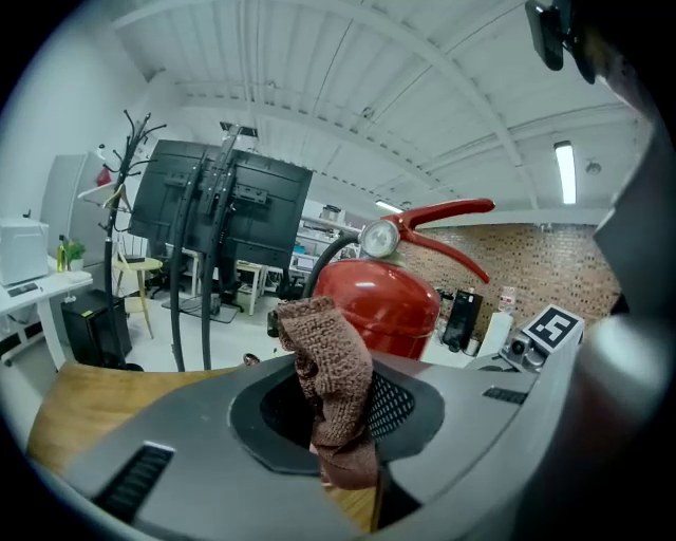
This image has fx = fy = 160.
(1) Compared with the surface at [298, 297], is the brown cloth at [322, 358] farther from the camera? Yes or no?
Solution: no
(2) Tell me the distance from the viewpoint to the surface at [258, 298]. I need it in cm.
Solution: Its depth is about 283.8 cm.
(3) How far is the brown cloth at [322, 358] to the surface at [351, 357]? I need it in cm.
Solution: 1.4 cm
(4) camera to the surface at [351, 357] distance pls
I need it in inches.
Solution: It's about 2.8 in away.
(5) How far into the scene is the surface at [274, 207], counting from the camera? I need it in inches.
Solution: It's 36.5 in away.
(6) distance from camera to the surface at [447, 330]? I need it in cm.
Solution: Close to 253.7 cm.
